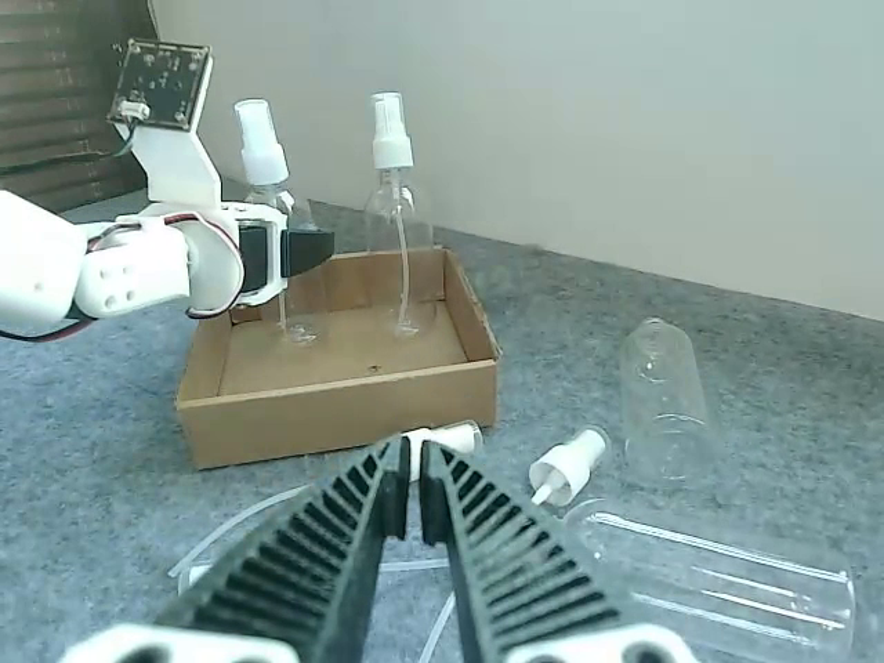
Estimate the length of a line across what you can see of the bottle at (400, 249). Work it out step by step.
Physical size ≈ 14.7 cm
Opposite edges: (391, 92), (405, 336)
Apparent size = √((405 - 391)² + (336 - 92)²) = 244 px
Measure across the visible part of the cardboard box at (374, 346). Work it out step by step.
Physical size ≈ 15.7 cm
Opposite edges: (182, 377), (489, 328)
Apparent size = √((489 - 182)² + (377 - 328)²) = 311 px
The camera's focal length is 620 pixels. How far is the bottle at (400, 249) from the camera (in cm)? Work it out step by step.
Depth = focal length × physical size / apparent size = 620 × 14.7 / 244 = 37.4 cm
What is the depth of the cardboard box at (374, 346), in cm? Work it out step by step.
Depth = focal length × physical size / apparent size = 620 × 15.7 / 311 = 31.3 cm
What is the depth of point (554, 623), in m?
0.08
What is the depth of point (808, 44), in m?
0.35
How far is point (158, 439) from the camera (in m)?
0.32
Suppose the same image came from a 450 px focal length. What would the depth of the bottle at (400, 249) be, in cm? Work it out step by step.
Depth = focal length × physical size / apparent size = 450 × 14.7 / 244 = 27.1 cm
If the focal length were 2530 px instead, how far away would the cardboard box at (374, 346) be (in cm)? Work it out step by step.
Depth = focal length × physical size / apparent size = 2530 × 15.7 / 311 = 127.7 cm
